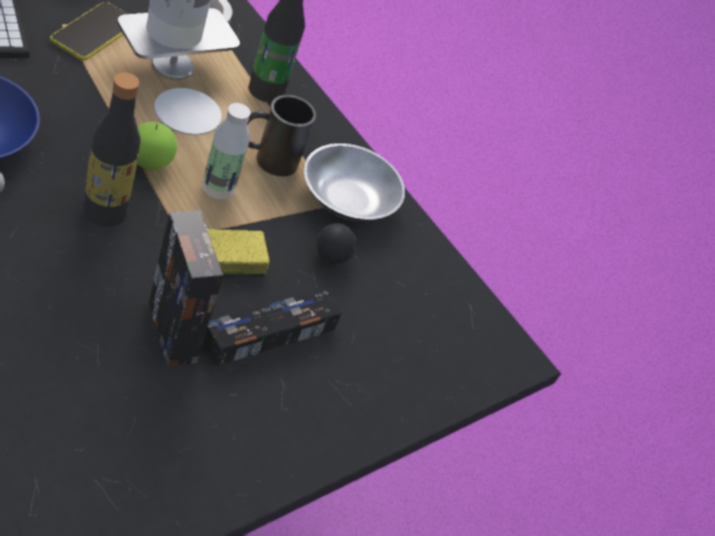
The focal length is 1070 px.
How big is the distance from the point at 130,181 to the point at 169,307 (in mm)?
206

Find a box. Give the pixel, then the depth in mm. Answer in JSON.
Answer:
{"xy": [184, 287], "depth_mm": 1226}

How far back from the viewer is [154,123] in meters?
1.509

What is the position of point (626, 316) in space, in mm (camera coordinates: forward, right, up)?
(2674, 673, -122)

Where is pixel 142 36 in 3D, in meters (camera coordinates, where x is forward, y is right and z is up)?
(1.613, -0.325, 0.350)

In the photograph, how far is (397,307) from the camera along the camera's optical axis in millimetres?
1498

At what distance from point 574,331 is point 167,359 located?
147.9 cm

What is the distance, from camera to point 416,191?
2756 millimetres

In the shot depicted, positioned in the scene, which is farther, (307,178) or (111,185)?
(307,178)

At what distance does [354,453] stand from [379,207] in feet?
1.428

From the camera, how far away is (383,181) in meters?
1.633

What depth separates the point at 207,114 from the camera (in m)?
1.641

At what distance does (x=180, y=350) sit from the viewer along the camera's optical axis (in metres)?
1.302

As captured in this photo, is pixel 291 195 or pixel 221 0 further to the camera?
pixel 221 0

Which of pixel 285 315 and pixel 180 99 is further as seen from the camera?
pixel 180 99

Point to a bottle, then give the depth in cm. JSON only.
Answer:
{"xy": [227, 153], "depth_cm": 147.0}

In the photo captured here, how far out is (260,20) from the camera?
1.849 metres

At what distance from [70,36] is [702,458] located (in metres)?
1.658

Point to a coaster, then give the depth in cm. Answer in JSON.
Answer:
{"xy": [187, 112], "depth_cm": 163.1}

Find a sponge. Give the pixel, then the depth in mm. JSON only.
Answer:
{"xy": [240, 252], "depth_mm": 1439}

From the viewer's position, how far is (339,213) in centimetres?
153.6
